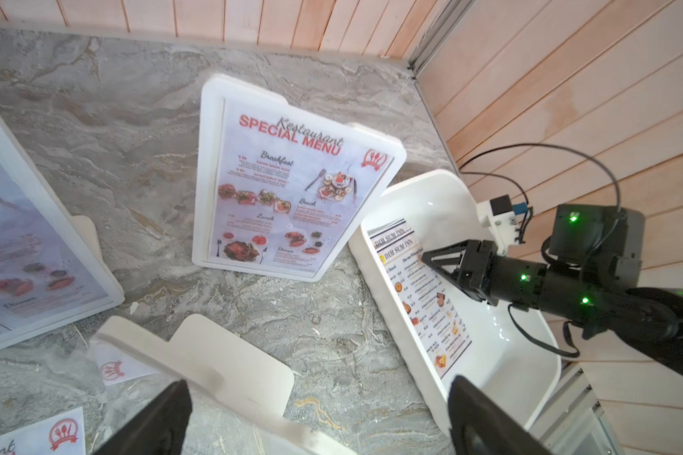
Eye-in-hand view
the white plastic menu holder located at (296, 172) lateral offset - left: 0.019 meters
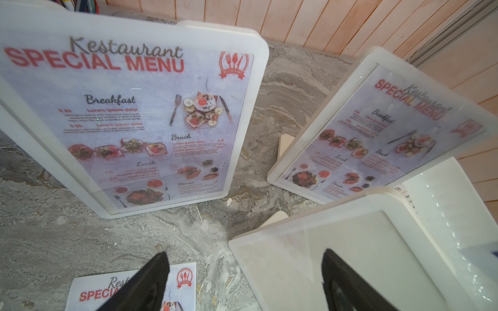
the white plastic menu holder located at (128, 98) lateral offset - left: 0.076 meters
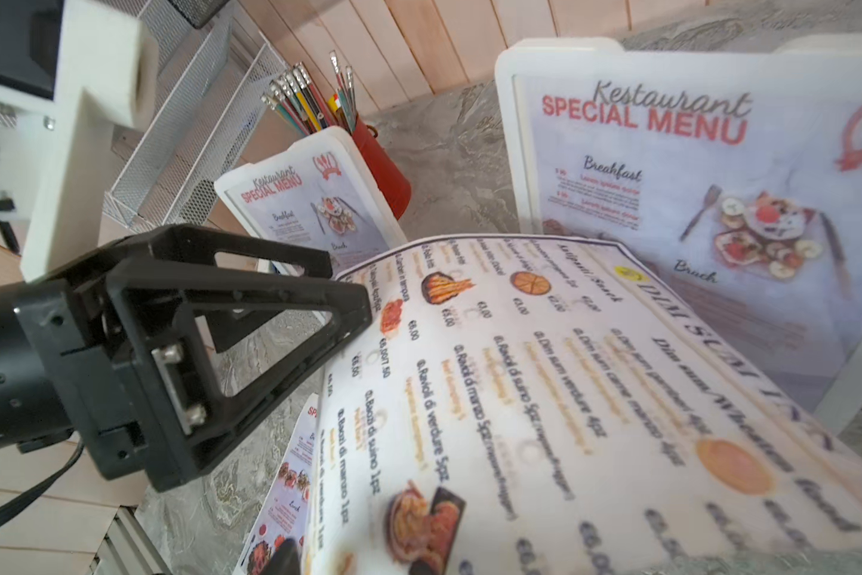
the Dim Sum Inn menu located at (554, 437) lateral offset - right: 0.039 meters
